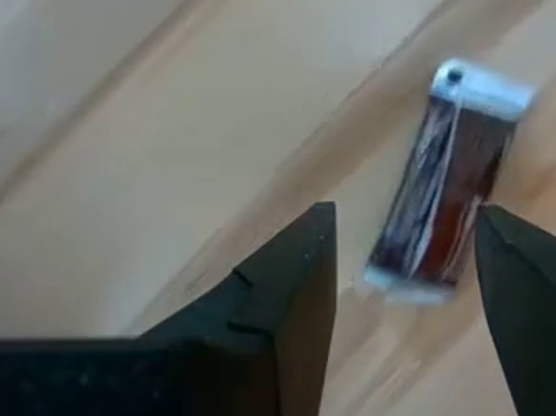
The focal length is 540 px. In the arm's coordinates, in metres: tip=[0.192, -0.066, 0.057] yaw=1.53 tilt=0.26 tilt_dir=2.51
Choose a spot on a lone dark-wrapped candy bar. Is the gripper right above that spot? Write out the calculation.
Lone dark-wrapped candy bar: at (446, 195)
Where the gripper would land: (360, 166)
Error right in the picture ≈ 0.024 m
Error up in the picture ≈ -0.007 m
Picture right, in the arm's axes = (cos(yaw), sin(yaw)) = (cos(1.53), sin(1.53)) = (0.041, 0.999)
Picture up, in the arm's axes = (-sin(yaw), cos(yaw)) = (-0.999, 0.041)
Move = error right · picture right + error up · picture up = 0.024 · (0.041, 0.999) + (-0.007) · (-0.999, 0.041) = (0.008, 0.024) m
Goal = tip + move = (0.192, -0.066) + (0.008, 0.024) = (0.200, -0.042) m
Distance to move = √(0.008² + 0.024²) = 0.025 m
Lined up (within 0.02 m)? 0.025 ≥ 0.02, so no
